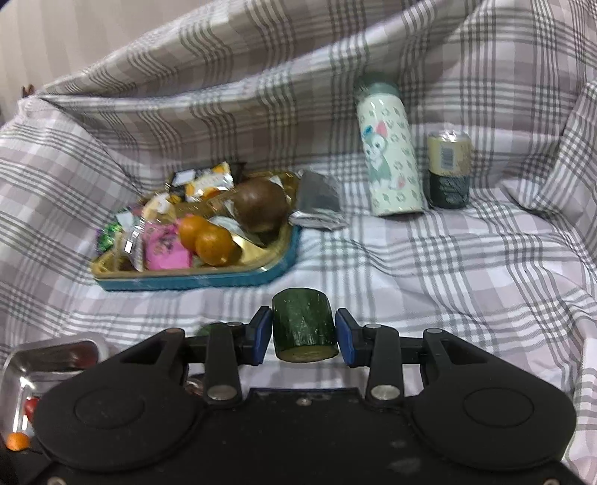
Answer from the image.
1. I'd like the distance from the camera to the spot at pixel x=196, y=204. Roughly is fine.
35 centimetres
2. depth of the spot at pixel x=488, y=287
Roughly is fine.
21 centimetres
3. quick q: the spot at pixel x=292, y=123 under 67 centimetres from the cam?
Yes
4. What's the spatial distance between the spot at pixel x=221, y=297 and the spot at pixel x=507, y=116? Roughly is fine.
39 centimetres
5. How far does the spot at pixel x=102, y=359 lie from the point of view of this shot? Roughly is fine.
19 centimetres
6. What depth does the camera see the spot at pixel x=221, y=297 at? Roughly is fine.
26 centimetres
